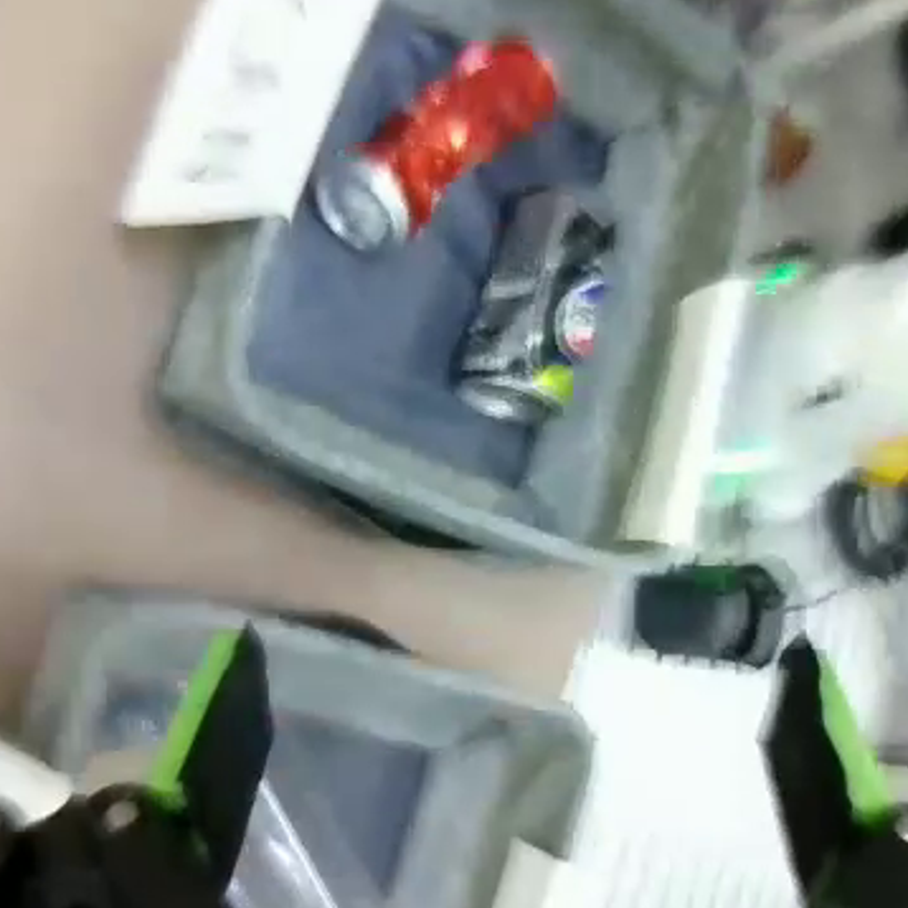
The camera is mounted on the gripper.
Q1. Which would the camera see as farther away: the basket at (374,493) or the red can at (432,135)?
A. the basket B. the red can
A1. B

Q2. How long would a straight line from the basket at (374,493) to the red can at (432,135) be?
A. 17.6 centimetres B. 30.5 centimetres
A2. A

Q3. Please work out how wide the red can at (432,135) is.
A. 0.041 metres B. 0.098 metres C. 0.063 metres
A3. A

